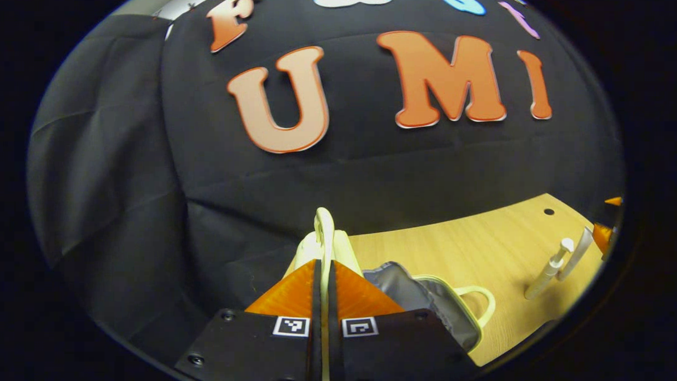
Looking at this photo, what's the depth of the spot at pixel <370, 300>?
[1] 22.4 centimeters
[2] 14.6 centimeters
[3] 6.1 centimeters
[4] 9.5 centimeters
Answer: 4
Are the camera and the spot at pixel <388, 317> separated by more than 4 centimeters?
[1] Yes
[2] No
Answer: 1
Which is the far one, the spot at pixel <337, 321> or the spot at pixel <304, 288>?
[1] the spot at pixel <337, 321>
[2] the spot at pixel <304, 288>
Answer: 2
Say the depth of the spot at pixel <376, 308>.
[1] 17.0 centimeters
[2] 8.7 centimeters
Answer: 2
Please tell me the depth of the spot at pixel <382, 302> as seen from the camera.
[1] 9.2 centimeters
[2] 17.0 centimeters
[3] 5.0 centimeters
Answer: 1
